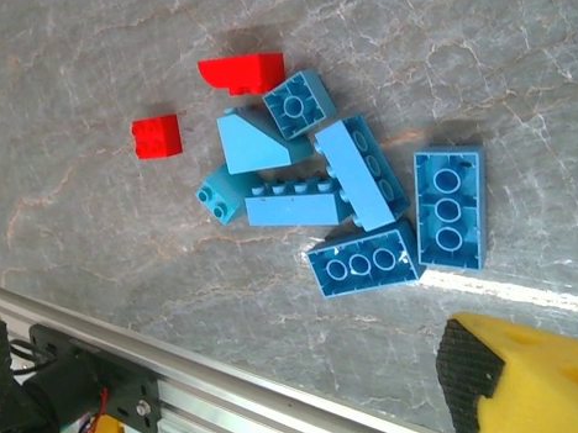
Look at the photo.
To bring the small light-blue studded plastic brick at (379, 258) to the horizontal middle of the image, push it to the left.
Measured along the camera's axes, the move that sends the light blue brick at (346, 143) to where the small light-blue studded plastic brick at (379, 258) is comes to 23 mm right, 67 mm down and 13 mm forward.
